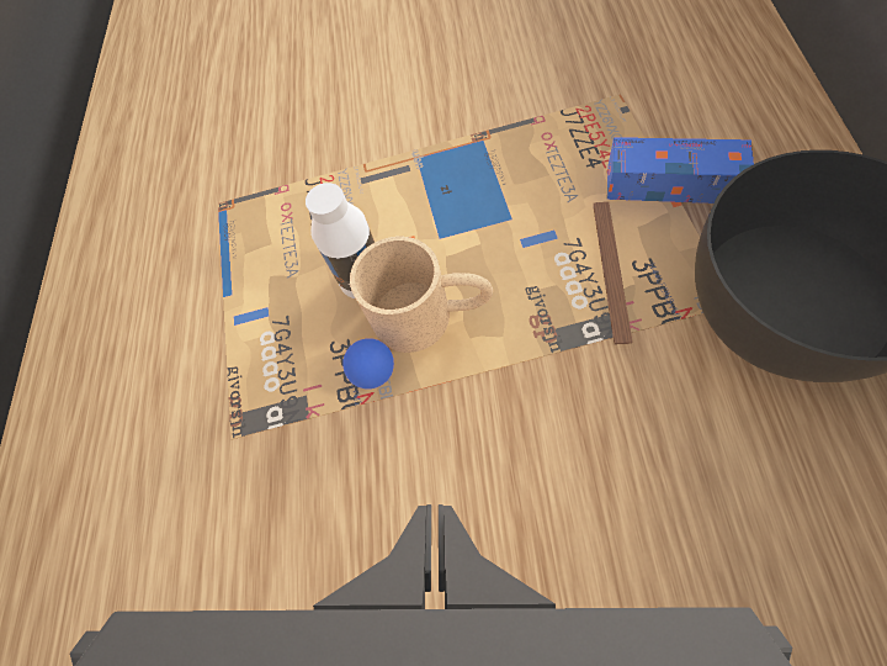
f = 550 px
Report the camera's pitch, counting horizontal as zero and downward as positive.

63°.

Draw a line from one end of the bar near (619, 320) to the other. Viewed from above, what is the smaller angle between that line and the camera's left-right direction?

90°.

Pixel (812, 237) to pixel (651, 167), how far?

15.4 cm.

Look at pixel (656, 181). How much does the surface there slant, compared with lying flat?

90°.

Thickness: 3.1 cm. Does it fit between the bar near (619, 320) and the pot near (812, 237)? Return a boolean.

True

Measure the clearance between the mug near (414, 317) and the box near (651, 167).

16.1 cm.

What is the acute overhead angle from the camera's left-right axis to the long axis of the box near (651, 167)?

9°.

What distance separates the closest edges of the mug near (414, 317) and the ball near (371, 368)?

0.5 cm.

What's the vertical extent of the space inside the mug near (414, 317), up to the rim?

6.7 cm.

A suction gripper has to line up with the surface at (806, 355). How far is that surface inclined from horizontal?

90°.

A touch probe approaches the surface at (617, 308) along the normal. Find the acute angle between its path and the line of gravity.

0°.

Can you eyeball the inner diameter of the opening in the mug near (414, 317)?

6.4 cm.

